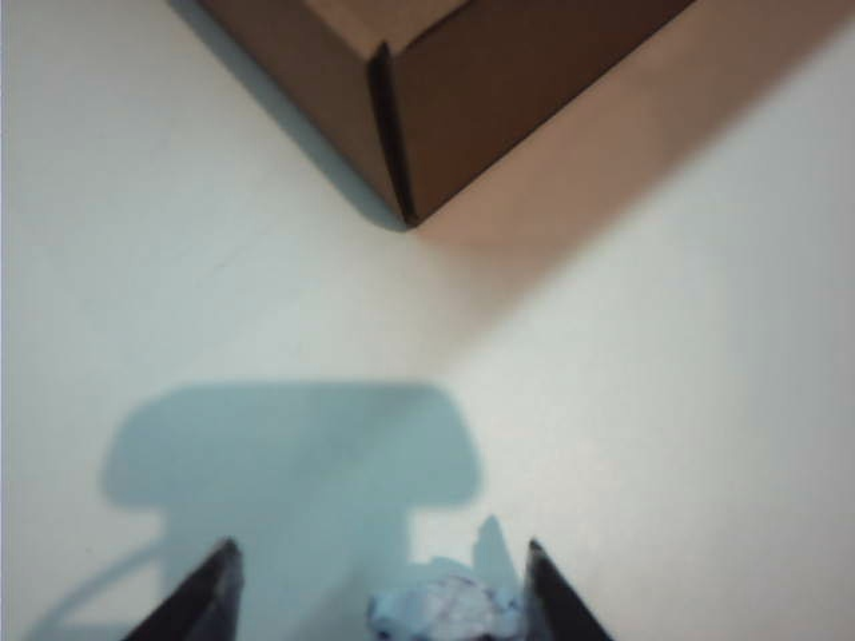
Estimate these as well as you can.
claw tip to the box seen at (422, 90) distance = 8 cm
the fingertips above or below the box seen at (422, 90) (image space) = below
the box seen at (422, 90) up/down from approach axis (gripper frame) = 6 cm up
